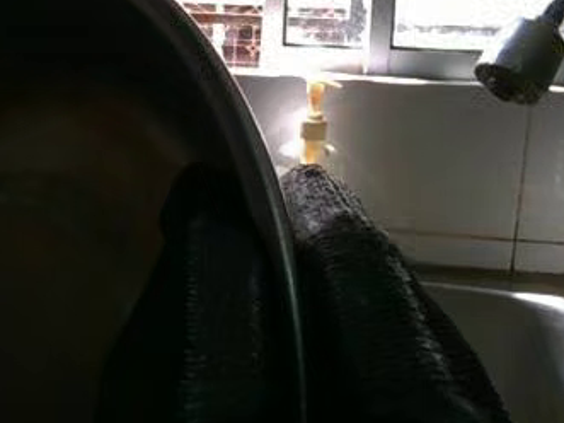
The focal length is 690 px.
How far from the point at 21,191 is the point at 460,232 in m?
0.602

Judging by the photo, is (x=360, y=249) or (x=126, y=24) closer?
(x=360, y=249)

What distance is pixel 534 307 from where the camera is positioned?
0.651 m

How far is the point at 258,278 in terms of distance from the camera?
0.232 feet

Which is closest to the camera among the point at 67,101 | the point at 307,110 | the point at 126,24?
the point at 126,24

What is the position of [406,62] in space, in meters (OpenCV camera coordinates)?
(0.129, -0.157, 0.733)

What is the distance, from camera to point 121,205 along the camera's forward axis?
5.42 inches

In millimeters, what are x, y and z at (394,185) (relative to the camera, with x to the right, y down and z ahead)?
(108, -27, 698)

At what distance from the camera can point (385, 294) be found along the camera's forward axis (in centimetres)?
7.0

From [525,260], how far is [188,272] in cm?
68.7

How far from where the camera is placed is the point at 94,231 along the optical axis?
0.142m

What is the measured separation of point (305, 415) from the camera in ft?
0.228

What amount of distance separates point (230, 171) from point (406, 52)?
2.245 feet

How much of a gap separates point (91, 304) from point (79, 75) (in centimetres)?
4.7

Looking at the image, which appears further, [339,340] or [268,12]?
[268,12]

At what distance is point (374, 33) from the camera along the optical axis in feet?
2.405

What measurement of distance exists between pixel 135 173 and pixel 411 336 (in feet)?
0.271

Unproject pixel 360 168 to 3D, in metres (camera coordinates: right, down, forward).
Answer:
(0.075, -0.044, 0.695)

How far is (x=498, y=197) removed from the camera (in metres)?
0.701

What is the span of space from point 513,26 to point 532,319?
0.951 feet

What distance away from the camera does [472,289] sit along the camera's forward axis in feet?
2.162

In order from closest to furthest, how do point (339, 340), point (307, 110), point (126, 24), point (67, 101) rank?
point (339, 340) → point (126, 24) → point (67, 101) → point (307, 110)

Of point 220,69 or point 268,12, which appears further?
point 268,12
